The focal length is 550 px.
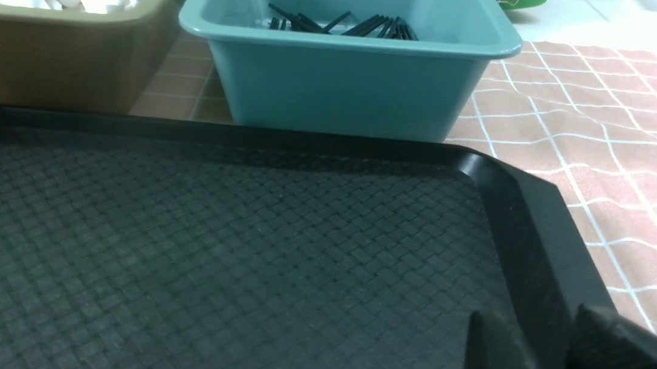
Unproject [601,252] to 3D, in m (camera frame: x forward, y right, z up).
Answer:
(0.349, 0.176, -0.044)

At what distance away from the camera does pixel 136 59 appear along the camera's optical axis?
415 mm

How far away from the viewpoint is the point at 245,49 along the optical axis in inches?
14.33

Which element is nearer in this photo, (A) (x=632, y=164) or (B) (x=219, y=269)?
(B) (x=219, y=269)

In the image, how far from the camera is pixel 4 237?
31.9 cm

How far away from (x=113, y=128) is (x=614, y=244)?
1.172 ft

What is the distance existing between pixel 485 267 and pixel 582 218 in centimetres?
10.2

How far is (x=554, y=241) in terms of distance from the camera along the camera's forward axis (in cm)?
29.3

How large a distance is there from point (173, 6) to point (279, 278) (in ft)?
0.924

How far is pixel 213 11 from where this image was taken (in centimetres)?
40.6

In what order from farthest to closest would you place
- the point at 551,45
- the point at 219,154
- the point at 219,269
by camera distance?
the point at 551,45 → the point at 219,154 → the point at 219,269

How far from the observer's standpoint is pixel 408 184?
0.383m

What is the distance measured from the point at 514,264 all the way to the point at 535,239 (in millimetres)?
21

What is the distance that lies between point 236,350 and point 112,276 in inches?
3.35

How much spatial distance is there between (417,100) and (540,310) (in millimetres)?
180

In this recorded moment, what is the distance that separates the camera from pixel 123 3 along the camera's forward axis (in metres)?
0.451

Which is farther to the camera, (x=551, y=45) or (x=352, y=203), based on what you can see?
(x=551, y=45)

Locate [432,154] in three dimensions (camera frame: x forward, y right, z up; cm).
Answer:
(40.3, 7.6, 2.2)

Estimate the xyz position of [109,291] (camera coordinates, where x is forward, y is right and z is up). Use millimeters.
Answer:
(292, -116, -57)

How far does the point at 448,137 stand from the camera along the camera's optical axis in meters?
0.446

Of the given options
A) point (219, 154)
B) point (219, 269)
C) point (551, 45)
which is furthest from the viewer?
point (551, 45)

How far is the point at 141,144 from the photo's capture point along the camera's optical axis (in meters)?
0.402

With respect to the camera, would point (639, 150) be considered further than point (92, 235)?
Yes
